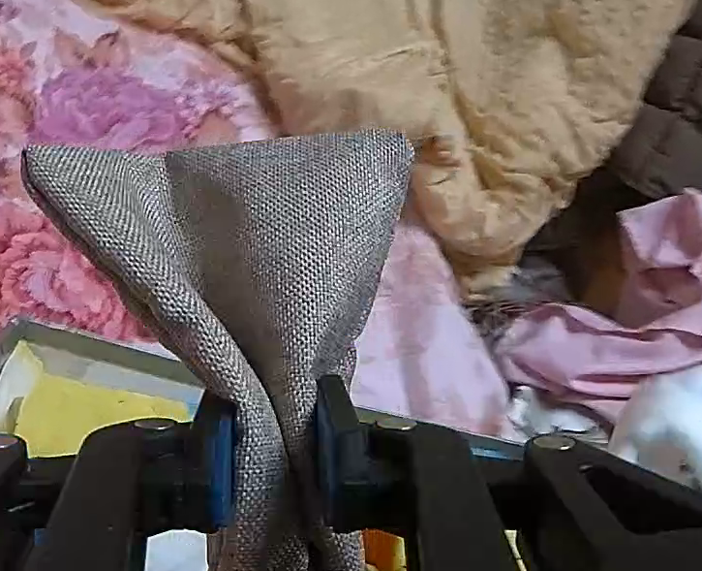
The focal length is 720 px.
**Depth of pixel column 470, row 178 from the viewer? Roughly is fine. Reply in plain English.**
Seen from the camera, pixel column 470, row 178 lies at a depth of 67 centimeters.

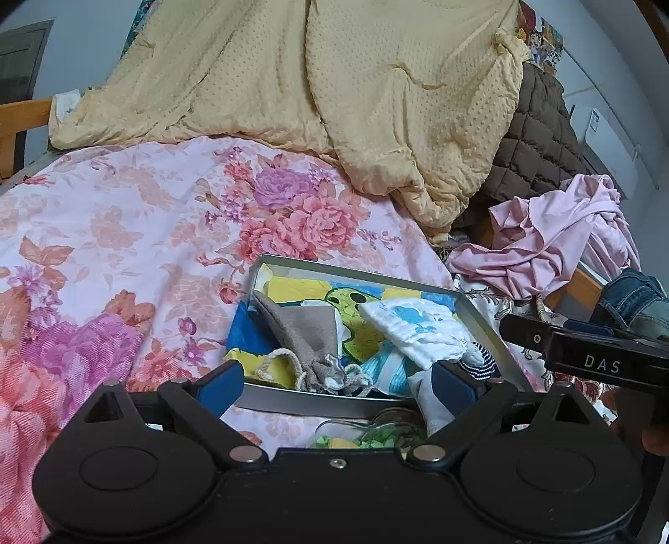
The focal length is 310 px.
**Depth of the yellow dotted quilt at column 335, row 105 from the viewer? Roughly is fine. Reply in plain English.**
Seen from the camera, the yellow dotted quilt at column 335, row 105 lies at a depth of 71 centimeters.

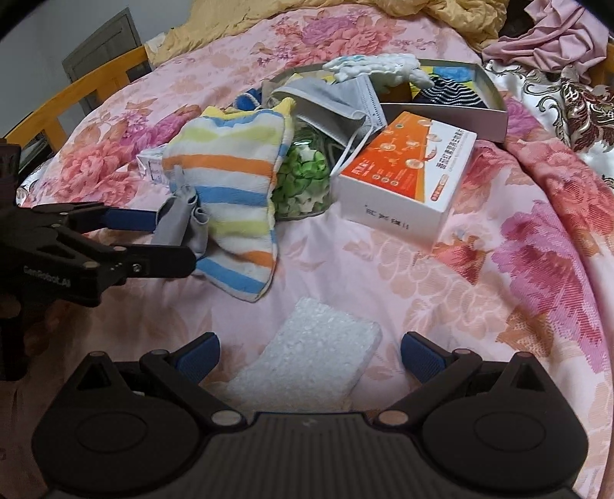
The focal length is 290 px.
**Depth of the white foam sponge at column 307, row 357 from the viewer? Roughly is fine. Reply in plain English.**
Seen from the camera, the white foam sponge at column 307, row 357 lies at a depth of 14 centimeters.

